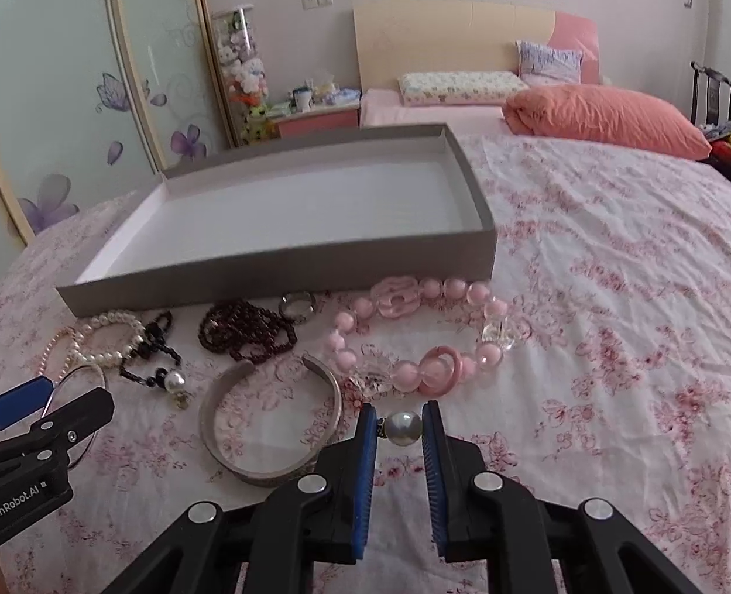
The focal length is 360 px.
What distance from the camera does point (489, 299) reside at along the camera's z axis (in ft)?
0.585

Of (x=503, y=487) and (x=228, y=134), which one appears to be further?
(x=228, y=134)

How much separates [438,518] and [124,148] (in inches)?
64.88

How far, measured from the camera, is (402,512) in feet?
0.376

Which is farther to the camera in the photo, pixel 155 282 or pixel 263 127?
pixel 263 127

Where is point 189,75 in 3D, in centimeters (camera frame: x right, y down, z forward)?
(-99.7, -123.6, 155.3)

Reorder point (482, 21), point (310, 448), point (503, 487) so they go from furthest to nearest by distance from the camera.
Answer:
point (482, 21) → point (310, 448) → point (503, 487)

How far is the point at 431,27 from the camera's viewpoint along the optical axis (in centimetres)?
161.7

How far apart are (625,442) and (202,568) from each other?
155mm

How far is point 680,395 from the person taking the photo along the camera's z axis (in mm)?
121

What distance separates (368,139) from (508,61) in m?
2.019

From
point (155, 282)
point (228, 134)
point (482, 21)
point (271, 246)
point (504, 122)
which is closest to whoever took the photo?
point (155, 282)

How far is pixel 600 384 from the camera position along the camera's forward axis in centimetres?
13.7

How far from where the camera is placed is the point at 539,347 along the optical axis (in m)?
0.159

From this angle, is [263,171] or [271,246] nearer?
[271,246]

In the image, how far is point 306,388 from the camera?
0.162 meters

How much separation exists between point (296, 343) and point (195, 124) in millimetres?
2012

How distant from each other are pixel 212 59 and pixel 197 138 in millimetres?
590

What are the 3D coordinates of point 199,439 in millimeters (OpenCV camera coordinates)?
(-80, 65, 148)

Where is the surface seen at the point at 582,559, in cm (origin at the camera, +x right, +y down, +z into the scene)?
(4.0, 5.0, 4.6)

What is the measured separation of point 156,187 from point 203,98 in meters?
1.875

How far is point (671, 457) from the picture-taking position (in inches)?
4.00

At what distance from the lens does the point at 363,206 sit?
0.275m
